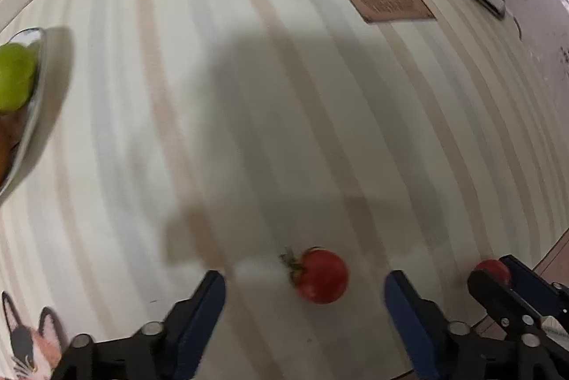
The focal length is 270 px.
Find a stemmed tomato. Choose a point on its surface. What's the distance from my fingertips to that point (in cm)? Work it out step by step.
Where the fingertips would meet: at (302, 271), depth ≈ 13.1 cm
Stemmed tomato: at (320, 275), depth ≈ 12.4 cm
Ahead = object depth - fingertip depth = 12.4 - 13.1 = -0.7 cm
Right of the fingertips ≈ 0.9 cm
Down from the fingertips ≈ 0.0 cm
Distance = √(ahead² + right² + down²) = √((-0.7)² + 0.9² + 0.0²) = 1.1 cm
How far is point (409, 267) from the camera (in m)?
0.148
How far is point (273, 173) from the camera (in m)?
0.142
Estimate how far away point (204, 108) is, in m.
0.140
